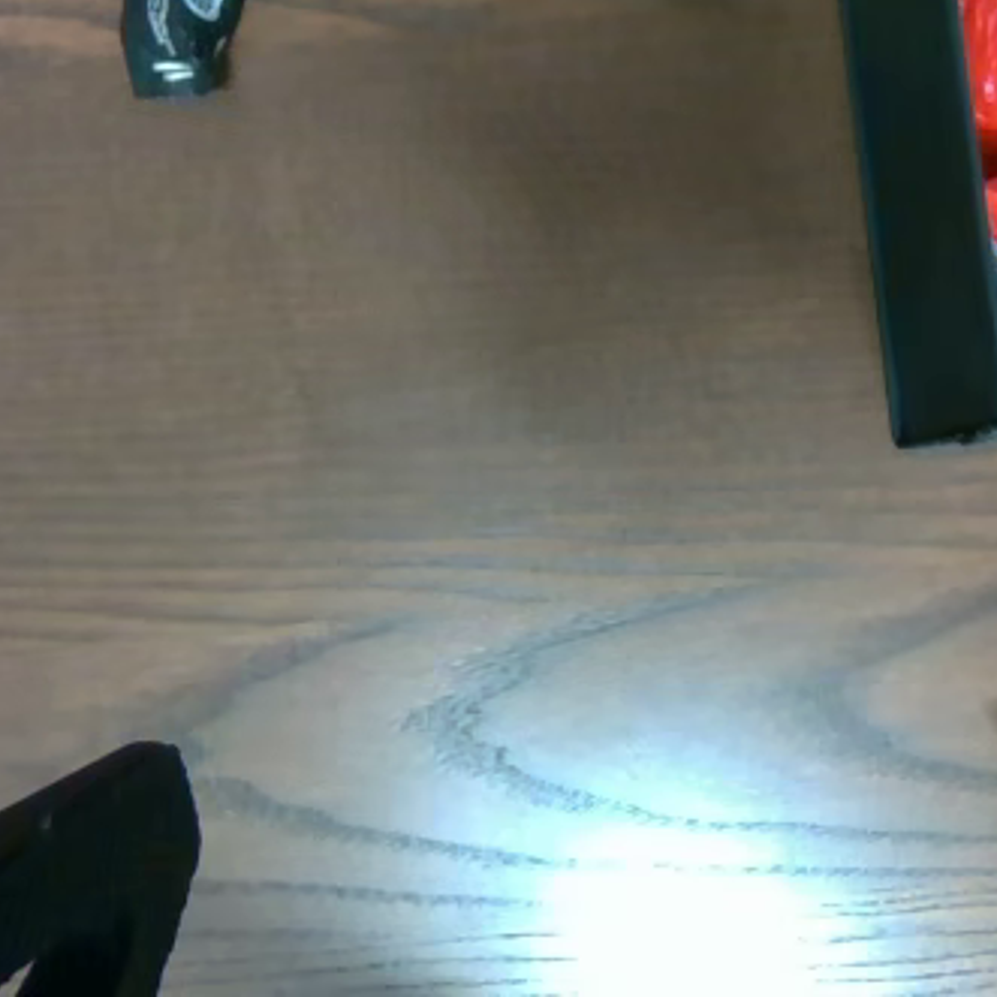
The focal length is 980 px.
Gripper direction (vertical, image) to get away from the Oreo packet near (182, 37): down.
The gripper backs away from the Oreo packet near (182, 37) by moving to the right.
